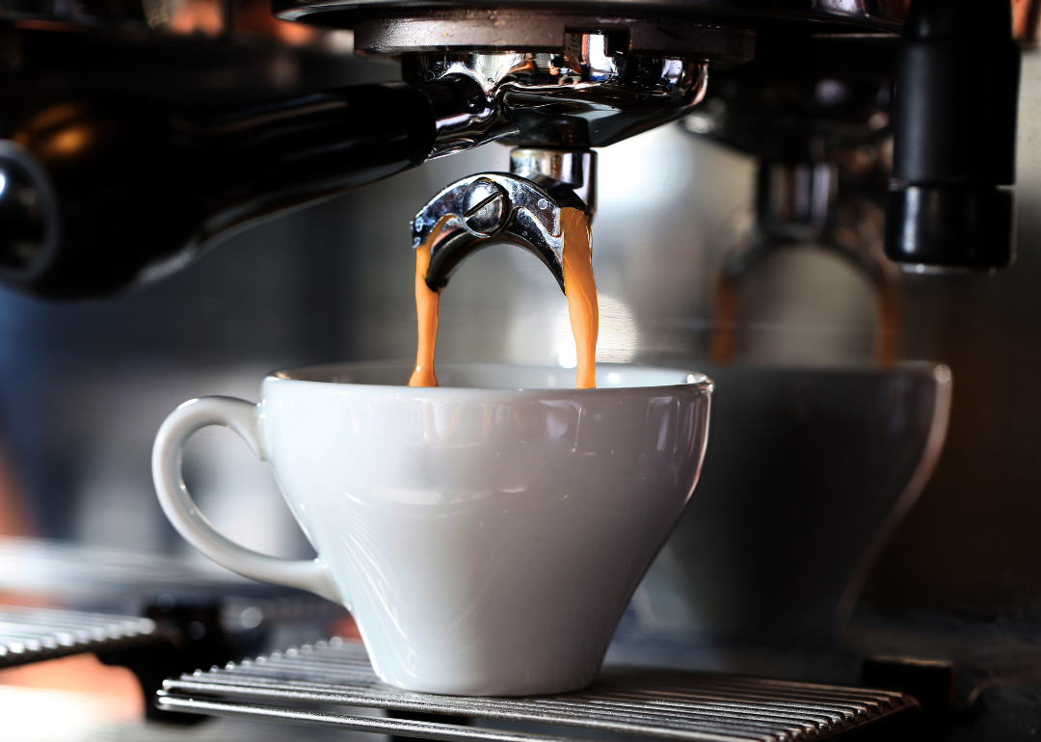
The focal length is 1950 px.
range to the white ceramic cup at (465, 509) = 36.9 cm
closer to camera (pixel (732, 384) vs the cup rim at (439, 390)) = the cup rim at (439, 390)
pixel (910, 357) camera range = 45.2 cm
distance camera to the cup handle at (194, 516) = 40.6 cm
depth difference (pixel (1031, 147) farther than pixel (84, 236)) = 12.8 cm
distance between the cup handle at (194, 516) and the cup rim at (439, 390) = 7.1 cm
